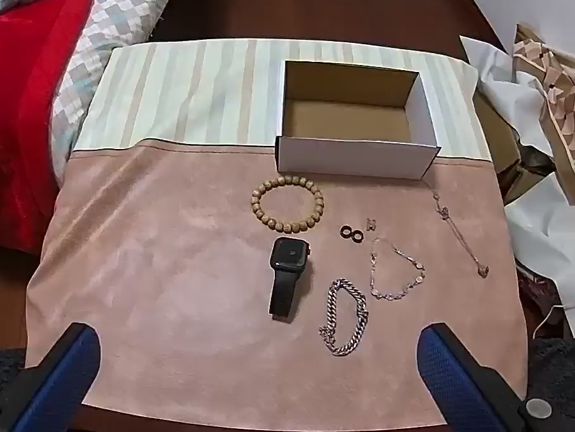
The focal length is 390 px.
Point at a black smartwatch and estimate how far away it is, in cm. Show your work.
Location: (290, 252)
Opposite edges: (274, 315), (294, 238)
Size in the image = √((294 - 274)² + (315 - 238)²) = 80 px
Actual size ≈ 7.8 cm
Distance from the camera = focal length × actual size / size in the image = 390 × 7.8 / 80 = 38.0 cm
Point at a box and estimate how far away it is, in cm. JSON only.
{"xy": [346, 119], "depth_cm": 48.7}
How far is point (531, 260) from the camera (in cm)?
70.5
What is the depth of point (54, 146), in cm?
48.0
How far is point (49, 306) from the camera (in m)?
0.387
